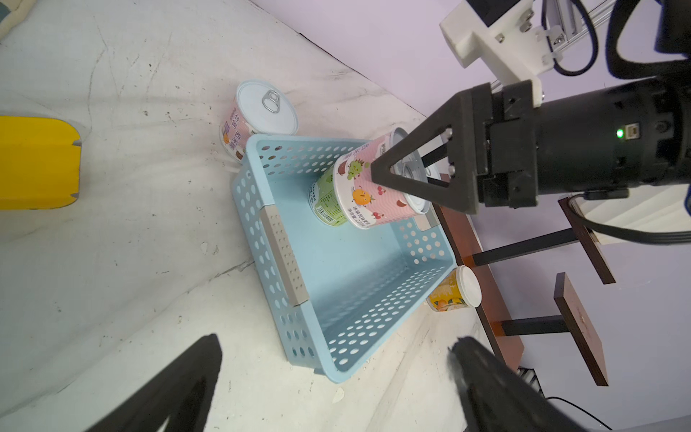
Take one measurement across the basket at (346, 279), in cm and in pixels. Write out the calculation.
Real span ≈ 20.9 cm
Edges: (245, 156), (395, 329)
Span in the image = √((395 - 245)² + (329 - 156)²) = 229 px
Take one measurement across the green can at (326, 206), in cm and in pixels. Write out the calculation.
Real span ≈ 6.6 cm
Edges: (319, 178), (332, 226)
Span in the image = √((332 - 319)² + (226 - 178)²) = 50 px
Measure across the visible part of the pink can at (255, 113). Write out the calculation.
Real span ≈ 8.8 cm
Edges: (220, 132), (287, 98)
Span in the image = √((287 - 220)² + (132 - 98)²) = 75 px
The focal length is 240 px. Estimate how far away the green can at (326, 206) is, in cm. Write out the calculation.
Distance = focal length × real span / span in the image = 240 × 6.6 / 50 = 31.7 cm
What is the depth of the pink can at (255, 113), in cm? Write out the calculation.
Distance = focal length × real span / span in the image = 240 × 8.8 / 75 = 28.2 cm
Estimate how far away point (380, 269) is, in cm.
39.0
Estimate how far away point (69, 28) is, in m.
0.229
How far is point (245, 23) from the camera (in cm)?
39.5
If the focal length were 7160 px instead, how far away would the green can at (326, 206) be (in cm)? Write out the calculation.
Distance = focal length × real span / span in the image = 7160 × 6.6 / 50 = 945.1 cm
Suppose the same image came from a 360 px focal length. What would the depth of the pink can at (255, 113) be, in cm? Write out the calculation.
Distance = focal length × real span / span in the image = 360 × 8.8 / 75 = 42.2 cm
